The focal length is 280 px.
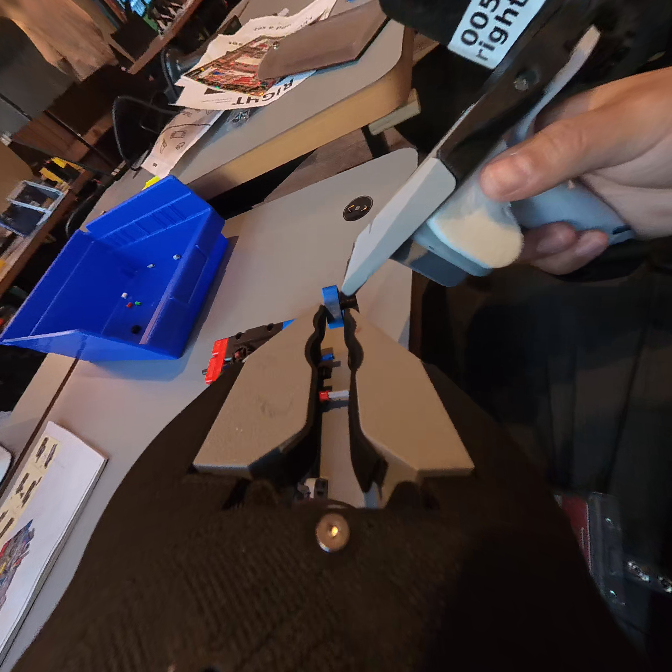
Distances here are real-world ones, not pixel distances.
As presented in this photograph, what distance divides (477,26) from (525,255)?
0.398ft

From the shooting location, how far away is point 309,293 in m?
0.283

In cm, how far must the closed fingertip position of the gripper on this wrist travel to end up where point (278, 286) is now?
17.7

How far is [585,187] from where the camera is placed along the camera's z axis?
139mm

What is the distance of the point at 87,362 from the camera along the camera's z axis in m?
0.468

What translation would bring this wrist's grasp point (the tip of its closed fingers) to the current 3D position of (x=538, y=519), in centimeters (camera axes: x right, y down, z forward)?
(4.0, 5.1, -9.7)

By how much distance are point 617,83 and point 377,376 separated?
164 mm

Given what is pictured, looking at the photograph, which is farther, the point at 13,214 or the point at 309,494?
the point at 13,214

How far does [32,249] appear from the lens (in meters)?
1.332

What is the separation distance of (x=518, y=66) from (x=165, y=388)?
1.255ft

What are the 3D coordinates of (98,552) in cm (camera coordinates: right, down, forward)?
(-4.3, 3.9, 5.1)

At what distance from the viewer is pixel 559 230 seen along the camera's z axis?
0.141 m

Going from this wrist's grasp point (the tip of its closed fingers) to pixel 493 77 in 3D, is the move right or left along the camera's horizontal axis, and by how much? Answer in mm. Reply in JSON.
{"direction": "right", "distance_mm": 71}

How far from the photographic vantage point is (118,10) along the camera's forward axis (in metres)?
3.296

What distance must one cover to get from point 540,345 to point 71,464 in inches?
21.02

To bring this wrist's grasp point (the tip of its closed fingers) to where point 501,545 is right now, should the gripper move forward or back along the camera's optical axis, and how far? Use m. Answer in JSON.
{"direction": "back", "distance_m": 0.101}

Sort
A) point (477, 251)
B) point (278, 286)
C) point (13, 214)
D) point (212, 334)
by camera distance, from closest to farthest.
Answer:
point (477, 251) < point (278, 286) < point (212, 334) < point (13, 214)

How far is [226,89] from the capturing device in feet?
1.370

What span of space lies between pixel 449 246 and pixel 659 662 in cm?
25.2

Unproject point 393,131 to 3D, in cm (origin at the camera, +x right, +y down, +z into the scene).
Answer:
(21.1, -75.2, 103.5)

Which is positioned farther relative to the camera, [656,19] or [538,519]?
[656,19]

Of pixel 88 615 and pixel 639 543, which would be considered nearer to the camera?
pixel 88 615

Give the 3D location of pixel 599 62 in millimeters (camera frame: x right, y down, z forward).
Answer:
(127, -132, 136)

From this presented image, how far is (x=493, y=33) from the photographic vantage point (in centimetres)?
14.7

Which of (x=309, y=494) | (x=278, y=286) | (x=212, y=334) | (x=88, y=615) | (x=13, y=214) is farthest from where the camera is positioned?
(x=13, y=214)

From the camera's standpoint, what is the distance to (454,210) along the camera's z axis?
4.93 inches

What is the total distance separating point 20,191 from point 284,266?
1.964 meters
